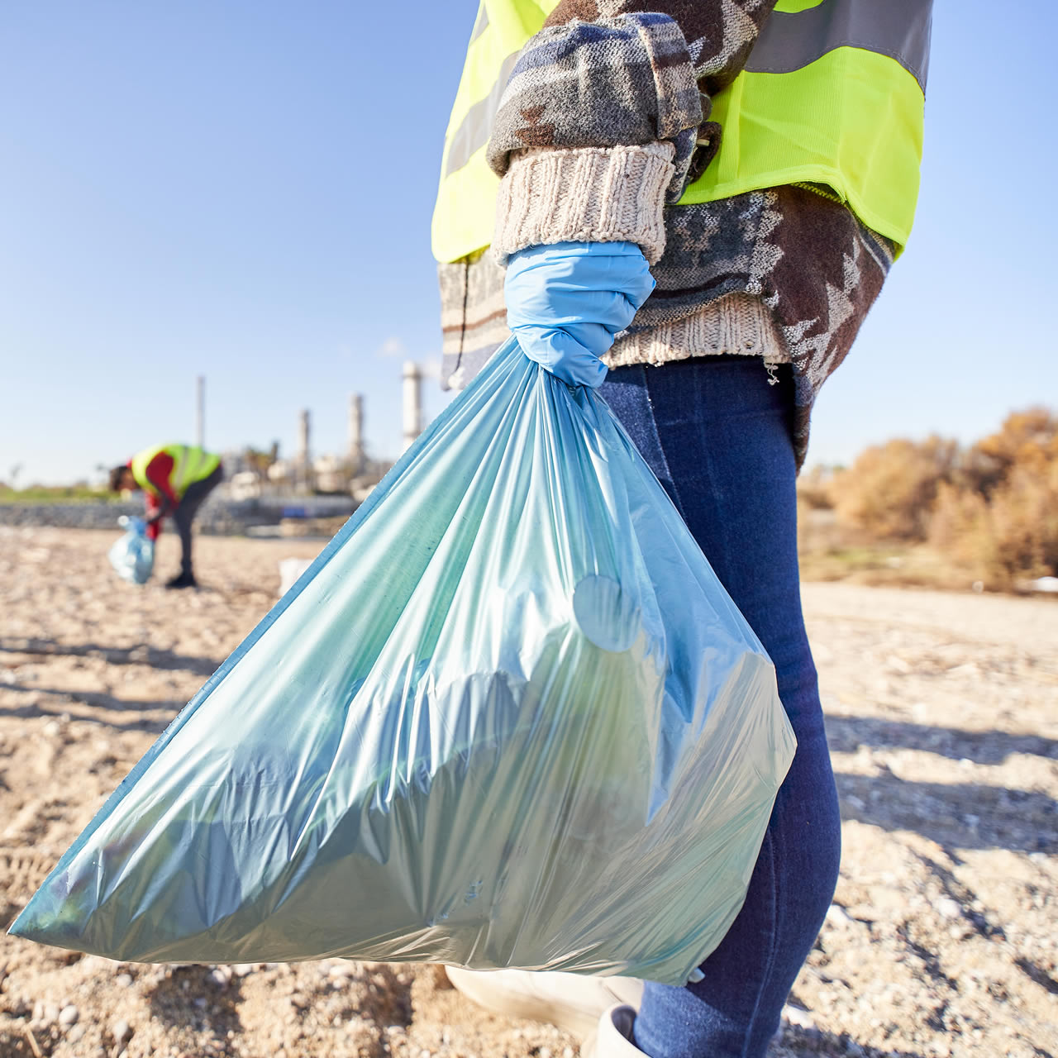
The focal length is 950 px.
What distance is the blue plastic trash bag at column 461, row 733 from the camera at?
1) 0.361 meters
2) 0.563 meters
2) 0.563 meters
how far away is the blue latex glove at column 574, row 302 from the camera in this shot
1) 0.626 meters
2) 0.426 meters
1) 0.626 meters
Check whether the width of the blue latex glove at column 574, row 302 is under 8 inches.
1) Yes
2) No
1) Yes
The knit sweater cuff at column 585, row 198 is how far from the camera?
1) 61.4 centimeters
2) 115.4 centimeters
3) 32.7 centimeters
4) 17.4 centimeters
1) 61.4 centimeters
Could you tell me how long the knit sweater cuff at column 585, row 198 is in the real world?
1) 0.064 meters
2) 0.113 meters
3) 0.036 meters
2) 0.113 meters
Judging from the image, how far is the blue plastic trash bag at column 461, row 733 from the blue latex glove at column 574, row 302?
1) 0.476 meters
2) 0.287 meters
2) 0.287 meters
